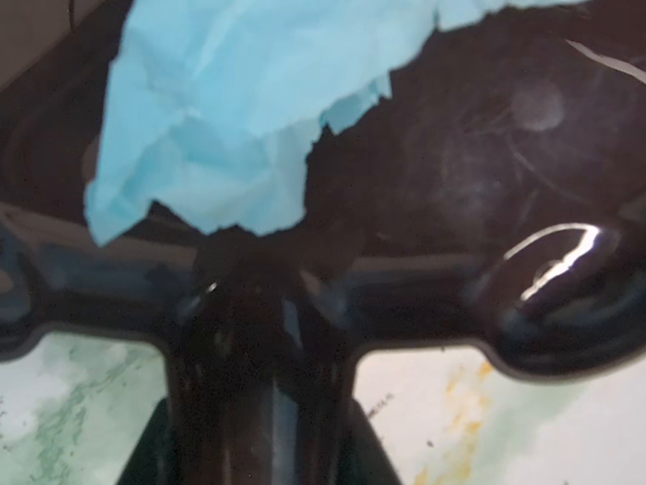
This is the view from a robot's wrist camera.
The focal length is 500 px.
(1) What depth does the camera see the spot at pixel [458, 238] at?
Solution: 9.6cm
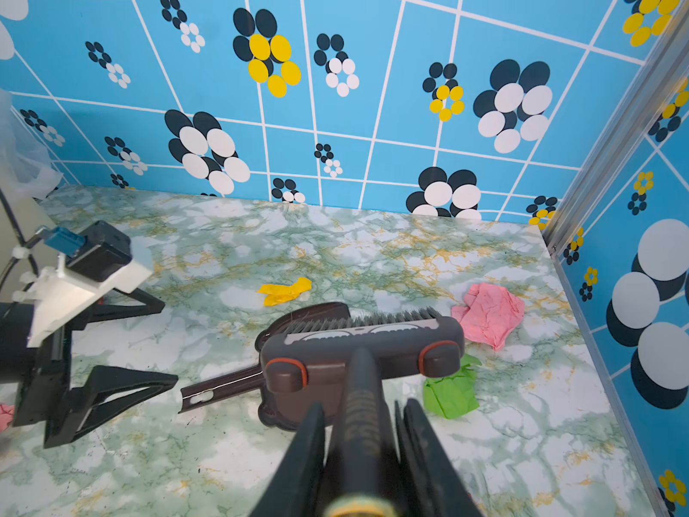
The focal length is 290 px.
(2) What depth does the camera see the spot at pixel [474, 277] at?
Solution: 51.2cm
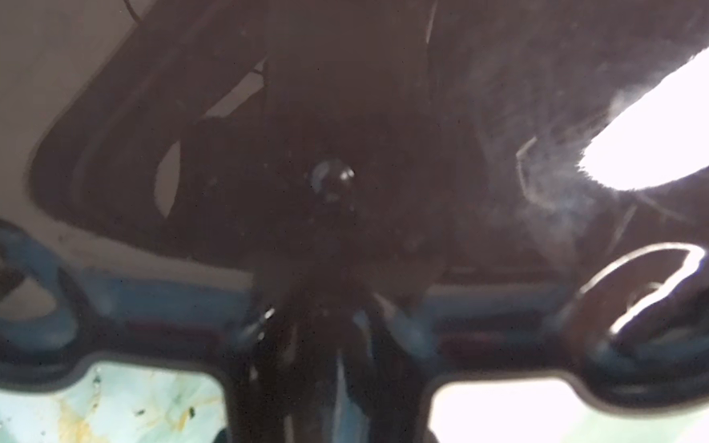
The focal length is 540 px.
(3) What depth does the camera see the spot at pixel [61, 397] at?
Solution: 11.8cm
